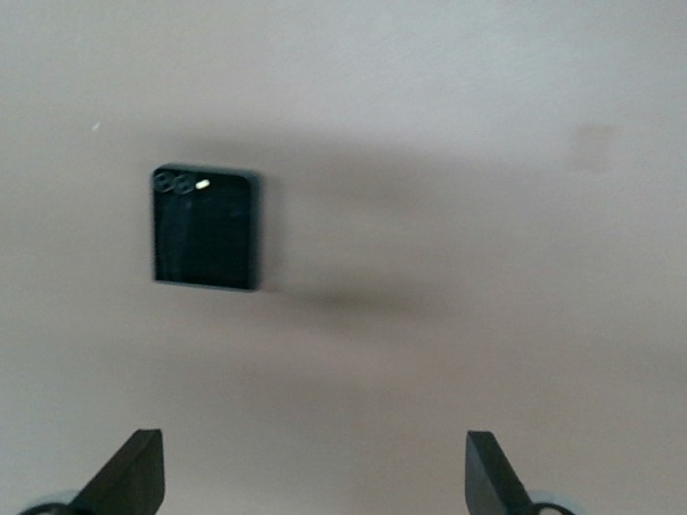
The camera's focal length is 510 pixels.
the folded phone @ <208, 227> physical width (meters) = 0.073
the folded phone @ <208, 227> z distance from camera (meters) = 0.342
